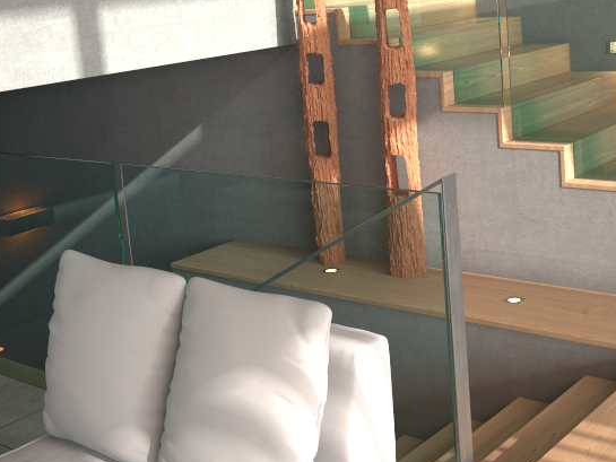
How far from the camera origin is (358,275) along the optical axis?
9.57ft

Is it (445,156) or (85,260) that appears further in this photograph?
(445,156)

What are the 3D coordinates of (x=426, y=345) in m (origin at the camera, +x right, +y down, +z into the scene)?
(0.33, 0.32, 2.82)

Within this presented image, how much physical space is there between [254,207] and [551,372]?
184cm

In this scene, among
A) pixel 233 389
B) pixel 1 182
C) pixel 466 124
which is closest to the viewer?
pixel 233 389

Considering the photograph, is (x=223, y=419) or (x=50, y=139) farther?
(x=50, y=139)

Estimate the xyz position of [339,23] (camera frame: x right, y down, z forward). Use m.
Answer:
(0.17, -1.12, 5.29)

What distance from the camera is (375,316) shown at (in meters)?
2.92

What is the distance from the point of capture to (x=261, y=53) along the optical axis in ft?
18.8

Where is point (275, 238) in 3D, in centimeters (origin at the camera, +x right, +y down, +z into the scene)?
(-10, 2, 310)

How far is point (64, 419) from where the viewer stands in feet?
8.84

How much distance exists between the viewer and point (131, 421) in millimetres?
2542

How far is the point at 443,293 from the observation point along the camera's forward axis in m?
2.73

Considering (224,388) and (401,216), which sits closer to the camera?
(224,388)

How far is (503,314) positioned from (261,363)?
2493mm

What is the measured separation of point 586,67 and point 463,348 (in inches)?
80.2

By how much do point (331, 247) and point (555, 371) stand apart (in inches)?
69.8

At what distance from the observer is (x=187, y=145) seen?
6329 mm

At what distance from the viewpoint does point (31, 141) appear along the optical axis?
24.4 feet

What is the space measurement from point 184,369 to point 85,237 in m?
1.49

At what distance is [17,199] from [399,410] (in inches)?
73.7

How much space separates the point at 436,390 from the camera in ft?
9.30

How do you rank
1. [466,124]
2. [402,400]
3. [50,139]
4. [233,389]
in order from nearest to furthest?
[233,389] < [402,400] < [466,124] < [50,139]
